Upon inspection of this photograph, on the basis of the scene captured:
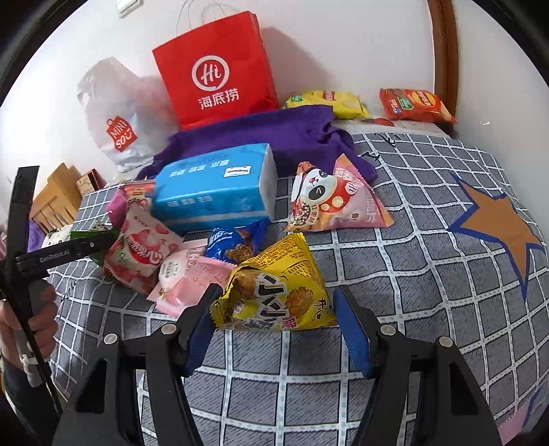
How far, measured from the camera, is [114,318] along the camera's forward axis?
16.7cm

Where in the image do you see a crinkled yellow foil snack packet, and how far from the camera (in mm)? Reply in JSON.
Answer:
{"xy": [274, 292], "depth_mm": 104}

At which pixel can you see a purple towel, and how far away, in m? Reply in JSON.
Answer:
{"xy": [274, 134], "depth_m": 0.371}

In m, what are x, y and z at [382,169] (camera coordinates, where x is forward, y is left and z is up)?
(0.242, -0.134, 0.082)

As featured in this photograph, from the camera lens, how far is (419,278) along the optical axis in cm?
14.2

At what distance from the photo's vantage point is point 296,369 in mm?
123

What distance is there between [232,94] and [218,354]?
1.482 ft

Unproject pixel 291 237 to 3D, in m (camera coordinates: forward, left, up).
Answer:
(0.140, -0.009, -0.003)

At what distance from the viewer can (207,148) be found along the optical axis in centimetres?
39.3

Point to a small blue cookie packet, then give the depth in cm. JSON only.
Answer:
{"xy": [236, 242], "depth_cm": 19.2}

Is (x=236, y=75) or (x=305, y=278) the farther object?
(x=236, y=75)

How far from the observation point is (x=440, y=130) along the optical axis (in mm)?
332

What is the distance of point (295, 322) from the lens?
0.357ft

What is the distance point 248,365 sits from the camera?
13.1 cm

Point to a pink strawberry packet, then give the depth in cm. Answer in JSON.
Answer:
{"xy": [185, 280], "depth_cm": 15.7}

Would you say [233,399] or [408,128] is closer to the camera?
[233,399]

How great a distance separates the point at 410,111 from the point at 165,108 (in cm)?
58.8

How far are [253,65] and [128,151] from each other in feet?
1.240

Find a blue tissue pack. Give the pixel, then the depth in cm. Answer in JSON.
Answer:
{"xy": [215, 186], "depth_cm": 19.0}

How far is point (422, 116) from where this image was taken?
35.5 centimetres

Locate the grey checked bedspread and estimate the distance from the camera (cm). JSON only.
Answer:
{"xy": [411, 273], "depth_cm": 14.8}

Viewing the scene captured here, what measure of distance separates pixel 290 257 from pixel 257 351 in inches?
3.01

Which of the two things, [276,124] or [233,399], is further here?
[276,124]
